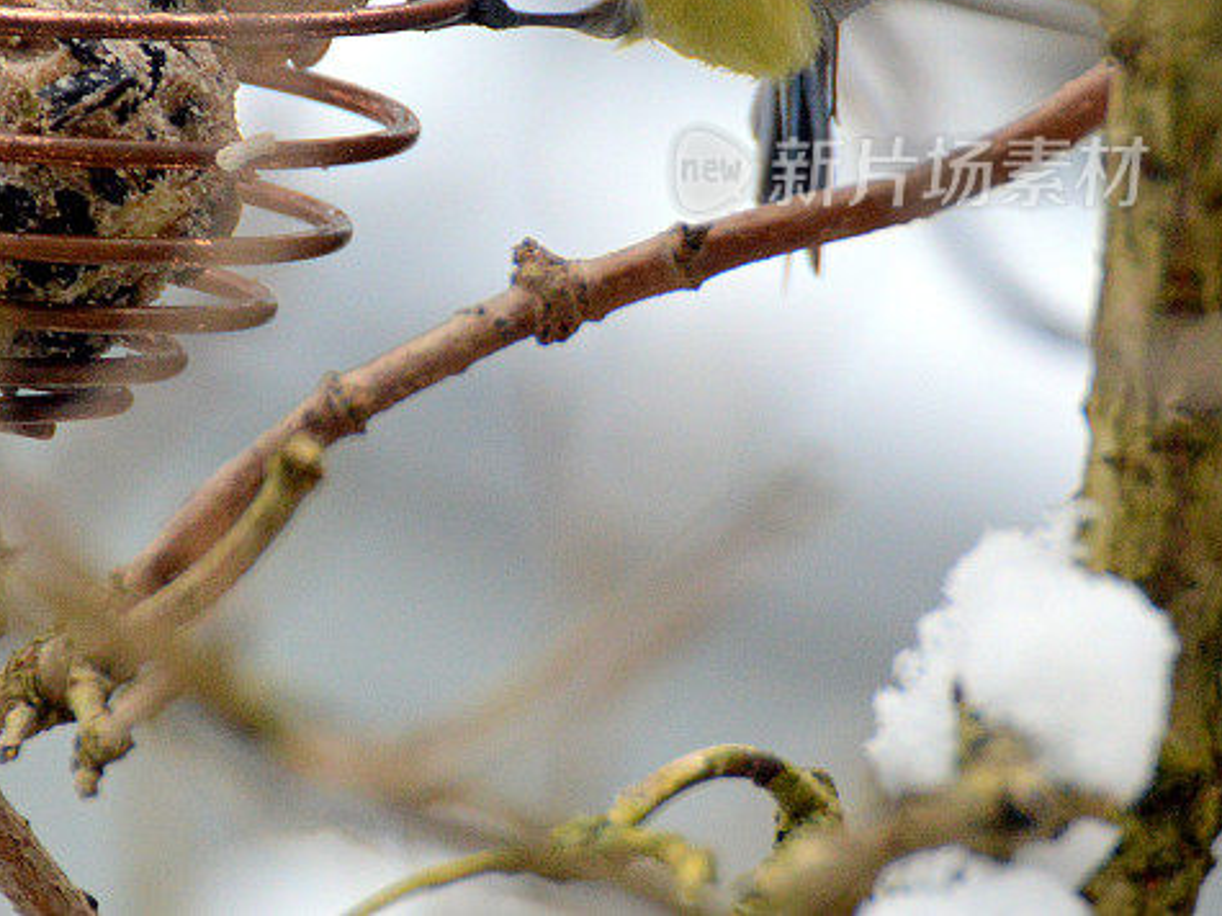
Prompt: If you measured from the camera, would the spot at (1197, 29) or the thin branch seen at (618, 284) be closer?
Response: The spot at (1197, 29).

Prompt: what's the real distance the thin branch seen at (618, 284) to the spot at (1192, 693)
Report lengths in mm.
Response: 104 mm.

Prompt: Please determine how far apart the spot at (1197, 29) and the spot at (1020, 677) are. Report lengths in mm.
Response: 64 mm.

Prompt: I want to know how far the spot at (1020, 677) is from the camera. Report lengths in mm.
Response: 300 mm.

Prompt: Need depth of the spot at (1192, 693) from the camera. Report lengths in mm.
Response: 304 mm.

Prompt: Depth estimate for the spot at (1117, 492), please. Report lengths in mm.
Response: 305 mm.

